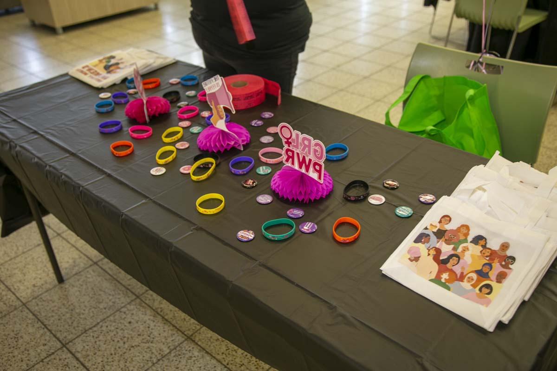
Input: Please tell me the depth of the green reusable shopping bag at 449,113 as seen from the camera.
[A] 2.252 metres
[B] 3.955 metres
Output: A
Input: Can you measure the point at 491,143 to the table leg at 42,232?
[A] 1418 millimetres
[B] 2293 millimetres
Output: A
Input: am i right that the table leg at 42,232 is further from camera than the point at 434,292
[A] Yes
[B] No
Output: A
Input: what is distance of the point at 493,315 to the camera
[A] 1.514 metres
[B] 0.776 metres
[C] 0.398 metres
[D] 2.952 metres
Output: A
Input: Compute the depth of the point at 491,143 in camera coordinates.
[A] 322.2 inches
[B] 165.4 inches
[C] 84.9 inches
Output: C
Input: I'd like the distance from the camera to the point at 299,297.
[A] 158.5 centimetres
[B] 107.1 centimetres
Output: A
